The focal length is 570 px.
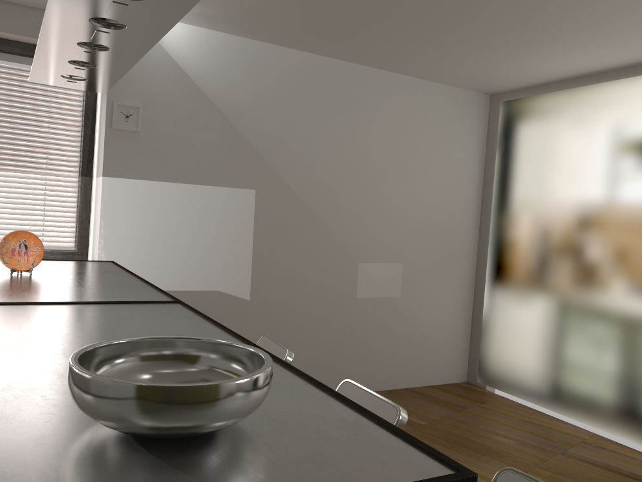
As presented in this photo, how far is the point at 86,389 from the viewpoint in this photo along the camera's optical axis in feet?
2.55

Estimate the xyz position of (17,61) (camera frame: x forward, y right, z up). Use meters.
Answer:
(3.73, -1.99, 1.18)

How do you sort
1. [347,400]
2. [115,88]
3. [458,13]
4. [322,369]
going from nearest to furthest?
[347,400]
[458,13]
[115,88]
[322,369]

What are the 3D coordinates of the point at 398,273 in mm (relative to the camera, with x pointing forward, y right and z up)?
(5020, 682, -283)

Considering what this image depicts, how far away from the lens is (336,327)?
4.74 meters

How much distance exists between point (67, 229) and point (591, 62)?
3.95m

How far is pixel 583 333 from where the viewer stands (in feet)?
14.5

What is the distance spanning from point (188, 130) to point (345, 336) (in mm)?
2103

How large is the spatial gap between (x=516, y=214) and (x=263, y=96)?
8.01 ft

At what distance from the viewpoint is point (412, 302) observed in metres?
5.12

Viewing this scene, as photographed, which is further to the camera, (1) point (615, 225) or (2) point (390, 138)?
(2) point (390, 138)

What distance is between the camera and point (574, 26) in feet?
11.4

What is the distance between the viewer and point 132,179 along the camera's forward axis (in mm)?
3867

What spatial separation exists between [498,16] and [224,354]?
310 centimetres

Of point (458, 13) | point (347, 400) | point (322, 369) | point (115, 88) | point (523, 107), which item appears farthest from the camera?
point (523, 107)

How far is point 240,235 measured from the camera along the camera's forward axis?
428cm

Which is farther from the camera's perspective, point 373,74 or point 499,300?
point 499,300

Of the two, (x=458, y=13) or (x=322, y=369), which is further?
(x=322, y=369)

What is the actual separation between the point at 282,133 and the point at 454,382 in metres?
2.88

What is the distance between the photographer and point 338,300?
4738mm

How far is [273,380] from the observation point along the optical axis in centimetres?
118

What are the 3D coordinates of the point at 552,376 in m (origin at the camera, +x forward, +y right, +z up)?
(4.65, 1.88, -1.11)

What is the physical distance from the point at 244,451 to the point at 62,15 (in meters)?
1.36
